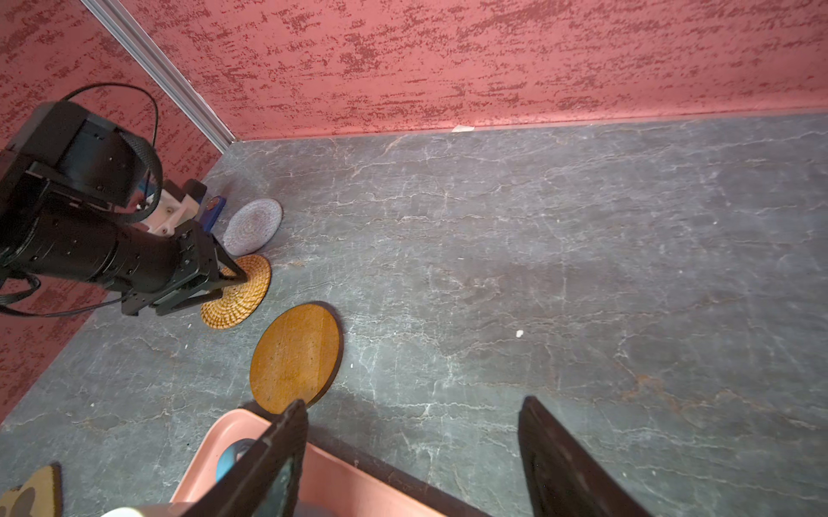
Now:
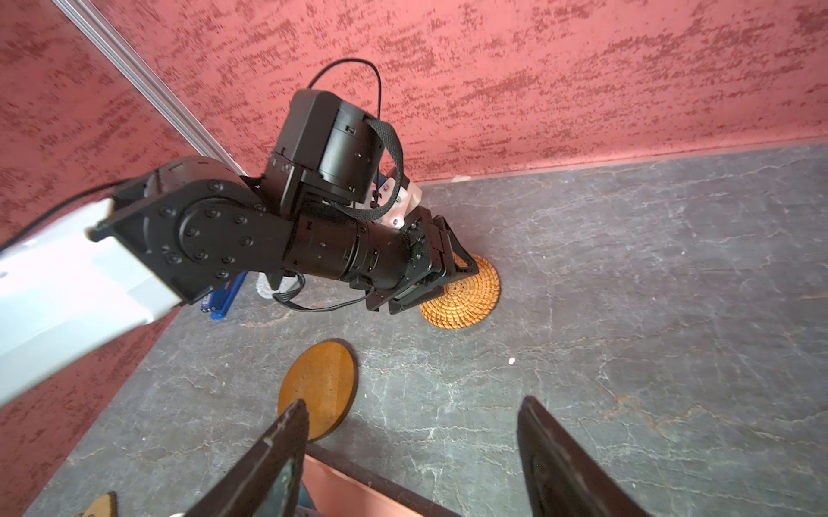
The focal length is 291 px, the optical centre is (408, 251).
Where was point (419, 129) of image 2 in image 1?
[420, 64]
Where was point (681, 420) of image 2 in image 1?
[708, 405]
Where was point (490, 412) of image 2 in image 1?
[494, 388]
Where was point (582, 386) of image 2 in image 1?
[598, 364]
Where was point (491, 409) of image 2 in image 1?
[496, 385]
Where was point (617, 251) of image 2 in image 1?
[641, 218]
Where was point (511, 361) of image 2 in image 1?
[519, 333]
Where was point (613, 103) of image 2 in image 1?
[651, 45]
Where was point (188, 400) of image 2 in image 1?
[144, 364]
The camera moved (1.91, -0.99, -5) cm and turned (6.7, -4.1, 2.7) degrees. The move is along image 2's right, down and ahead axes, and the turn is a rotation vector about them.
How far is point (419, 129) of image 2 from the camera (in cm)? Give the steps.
In image 1: (420, 64)
Lens distortion: small, but non-square pixels can throw off triangulation
Depth ≈ 49.4 cm
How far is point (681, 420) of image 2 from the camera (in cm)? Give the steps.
In image 1: (708, 405)
Lens distortion: small, but non-square pixels can throw off triangulation
Depth ≈ 23.0 cm
